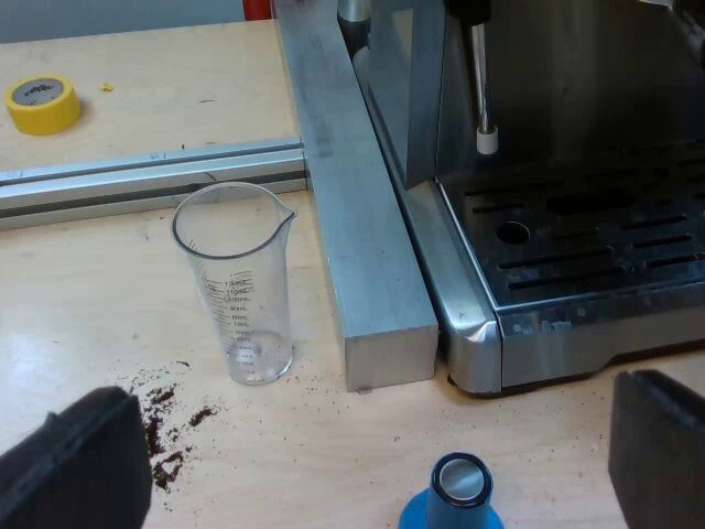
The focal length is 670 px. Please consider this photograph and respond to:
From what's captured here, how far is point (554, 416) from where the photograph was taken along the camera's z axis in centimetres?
37.3

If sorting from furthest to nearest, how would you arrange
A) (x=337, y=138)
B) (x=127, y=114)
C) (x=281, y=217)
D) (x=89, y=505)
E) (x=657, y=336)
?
(x=127, y=114) → (x=337, y=138) → (x=657, y=336) → (x=281, y=217) → (x=89, y=505)

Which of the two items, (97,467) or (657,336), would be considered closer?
(97,467)

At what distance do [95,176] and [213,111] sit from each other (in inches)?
5.27

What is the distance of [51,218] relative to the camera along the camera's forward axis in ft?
1.600

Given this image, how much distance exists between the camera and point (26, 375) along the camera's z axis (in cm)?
39.8

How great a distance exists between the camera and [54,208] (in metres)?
0.485

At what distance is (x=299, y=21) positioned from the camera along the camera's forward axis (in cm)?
58.7

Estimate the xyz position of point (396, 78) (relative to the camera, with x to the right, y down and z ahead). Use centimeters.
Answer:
(2.2, -12.7, 42.1)

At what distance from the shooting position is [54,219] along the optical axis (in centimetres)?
48.8

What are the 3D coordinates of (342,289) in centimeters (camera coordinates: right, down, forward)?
(-1.1, 0.5, 37.9)

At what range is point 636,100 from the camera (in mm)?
410

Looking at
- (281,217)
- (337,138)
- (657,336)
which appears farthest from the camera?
(337,138)

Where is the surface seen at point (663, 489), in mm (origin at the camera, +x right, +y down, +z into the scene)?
(45, 31, 100)

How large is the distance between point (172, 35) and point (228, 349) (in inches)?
16.73

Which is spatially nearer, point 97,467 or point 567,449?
point 97,467

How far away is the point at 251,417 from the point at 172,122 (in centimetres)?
30.0

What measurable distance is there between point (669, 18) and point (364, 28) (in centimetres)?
32.8

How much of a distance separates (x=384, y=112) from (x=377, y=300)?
0.159m

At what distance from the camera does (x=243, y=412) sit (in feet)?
1.243

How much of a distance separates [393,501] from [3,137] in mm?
444

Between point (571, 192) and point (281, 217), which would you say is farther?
point (571, 192)

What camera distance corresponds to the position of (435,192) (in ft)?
1.372
